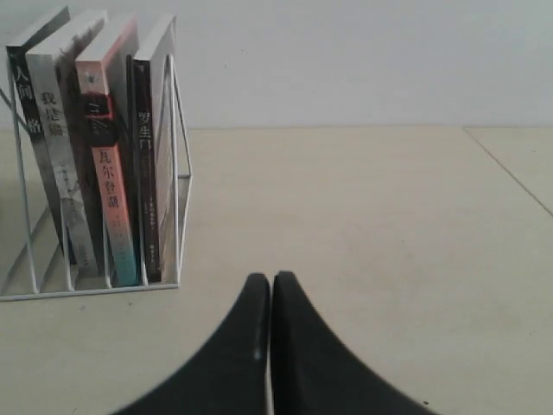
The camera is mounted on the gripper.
How far back from the lens is the surface at [286, 143]?
roughly 639 mm
What is the depth value of the surface at [55, 186]?
roughly 356 mm
Range to the surface at [289, 266]?
roughly 417 mm
